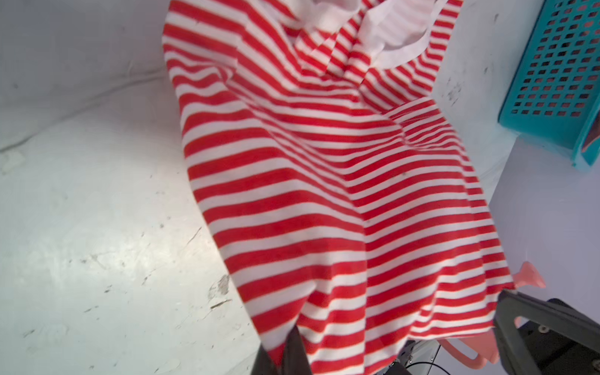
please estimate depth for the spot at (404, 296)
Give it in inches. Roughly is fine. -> 6 in.
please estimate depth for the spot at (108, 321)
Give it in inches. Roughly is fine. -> 6 in.
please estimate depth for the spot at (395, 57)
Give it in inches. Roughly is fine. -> 9 in.
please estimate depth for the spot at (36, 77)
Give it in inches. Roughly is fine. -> 4 in.
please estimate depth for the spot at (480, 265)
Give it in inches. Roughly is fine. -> 7 in.
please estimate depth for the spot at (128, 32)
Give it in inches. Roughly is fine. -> 5 in.
